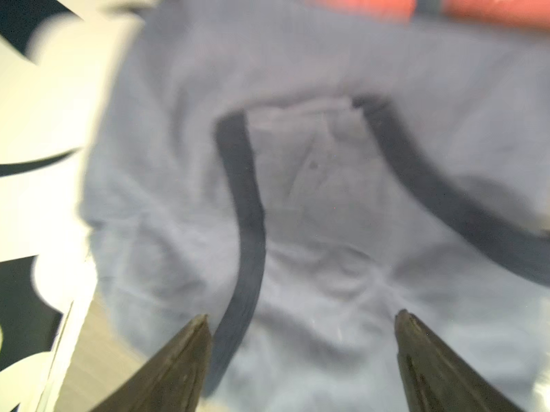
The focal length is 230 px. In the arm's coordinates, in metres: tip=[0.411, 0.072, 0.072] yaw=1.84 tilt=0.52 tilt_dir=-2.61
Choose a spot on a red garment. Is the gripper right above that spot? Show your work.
Red garment: pixel (499, 14)
Spot straight below the gripper: (306, 292)
Offset right in the image ≈ 0.106 m
Offset up in the image ≈ 0.145 m
Image right, in the arm's axes = (cos(yaw), sin(yaw)) = (cos(1.84), sin(1.84)) = (-0.266, 0.964)
Image up, in the arm's axes = (-sin(yaw), cos(yaw)) = (-0.964, -0.266)
Move = offset right * image right + offset up * image up = 0.106 * (-0.266, 0.964) + 0.145 * (-0.964, -0.266) = (-0.168, 0.064) m
New position = tip + move = (0.411, 0.072) + (-0.168, 0.064) = (0.243, 0.136) m
Length of the move = sqrt((-0.168)^2 + 0.064^2) = 0.180 m
Lined up (within 0.02 m)? 0.180 >= 0.02, so no
